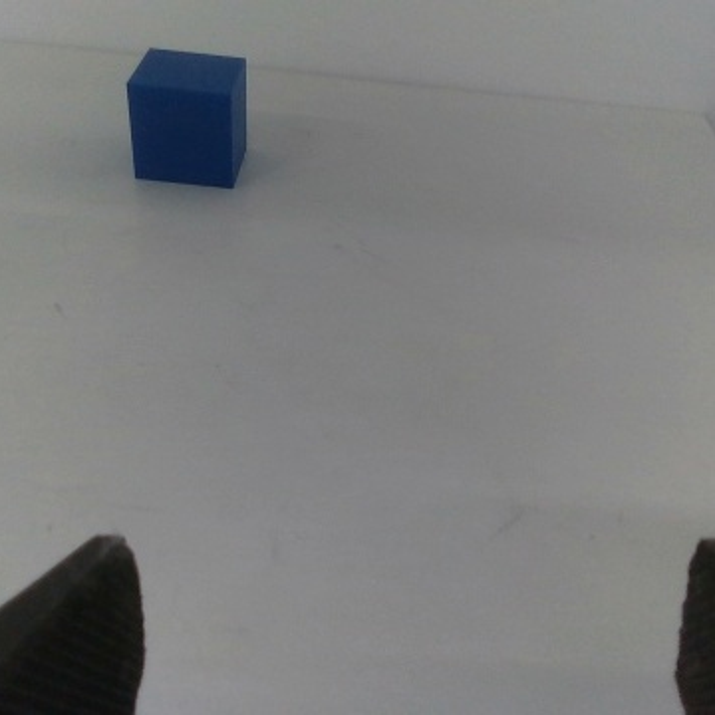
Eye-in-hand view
Question: Tell me the distance from the viewpoint to the blue cube located at (185,86). In centimetres, please.
Answer: Roughly 44.1 cm.

Question: Can you estimate how wide the blue cube located at (185,86) actually is, in centimetres?
Answer: 5.8 cm or so.

